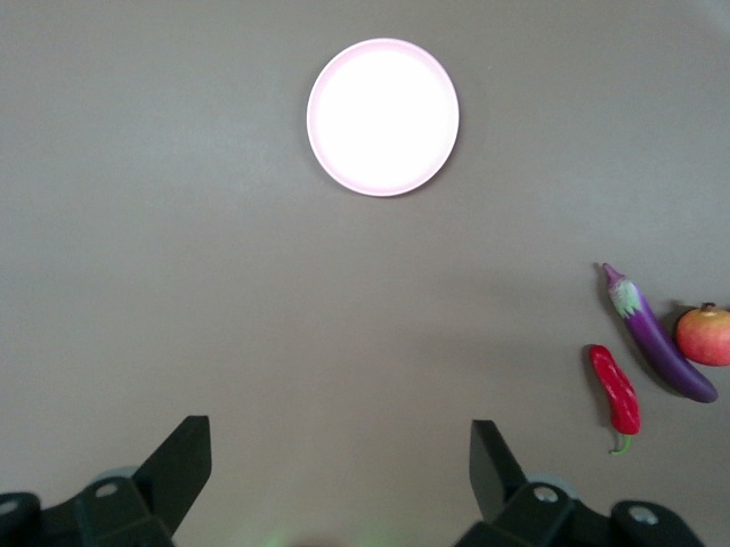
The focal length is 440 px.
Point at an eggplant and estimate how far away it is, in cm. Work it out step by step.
Position in the image: (659, 352)
Edges: (607, 278), (701, 401)
Size in the image = √((701 − 607)² + (401 − 278)²) = 155 px
Physical size ≈ 22.4 cm
Depth = focal length × physical size / size in the image = 440 × 22.4 / 155 = 63.6 cm
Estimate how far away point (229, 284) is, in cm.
64.8
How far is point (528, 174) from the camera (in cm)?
60.6
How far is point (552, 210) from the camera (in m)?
0.612
